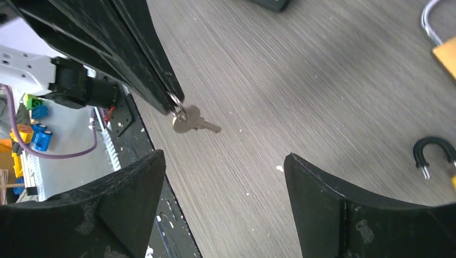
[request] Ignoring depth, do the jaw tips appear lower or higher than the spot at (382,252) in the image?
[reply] Higher.
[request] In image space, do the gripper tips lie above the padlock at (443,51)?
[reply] No.
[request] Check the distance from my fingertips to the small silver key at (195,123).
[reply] 1.1 inches.
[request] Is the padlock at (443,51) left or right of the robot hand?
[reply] Right.
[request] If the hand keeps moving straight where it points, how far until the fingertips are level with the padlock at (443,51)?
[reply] 4.9 inches.
